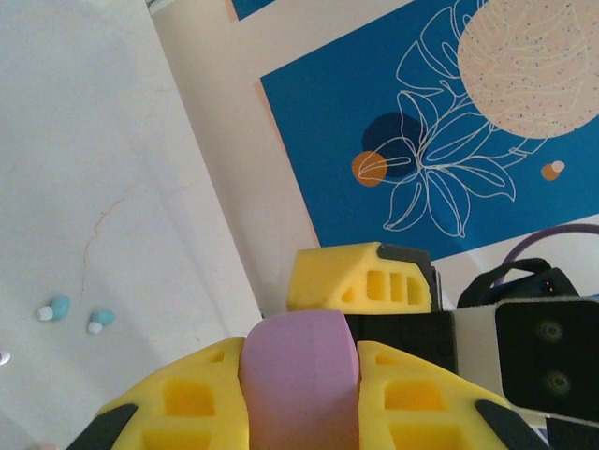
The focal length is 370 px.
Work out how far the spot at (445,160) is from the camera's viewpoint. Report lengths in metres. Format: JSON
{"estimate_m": 0.614}
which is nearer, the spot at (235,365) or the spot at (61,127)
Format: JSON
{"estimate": "spot at (235,365)"}
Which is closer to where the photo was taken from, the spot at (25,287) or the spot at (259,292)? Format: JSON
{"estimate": "spot at (25,287)"}
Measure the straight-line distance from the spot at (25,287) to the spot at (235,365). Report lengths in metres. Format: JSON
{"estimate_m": 0.325}
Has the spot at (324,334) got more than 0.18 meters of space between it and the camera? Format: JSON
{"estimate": false}
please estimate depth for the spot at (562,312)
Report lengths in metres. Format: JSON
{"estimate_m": 0.135}
